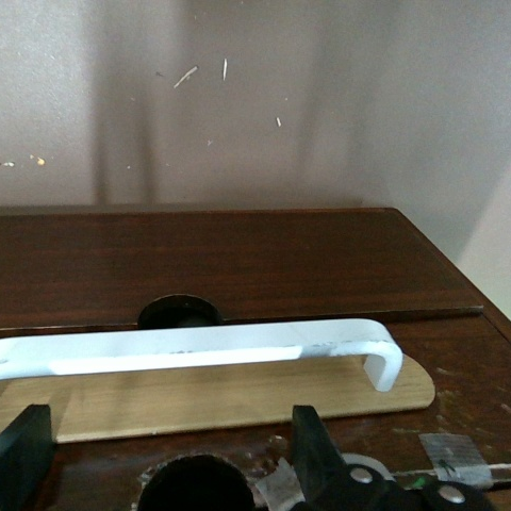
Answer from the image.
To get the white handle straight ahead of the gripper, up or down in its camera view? up
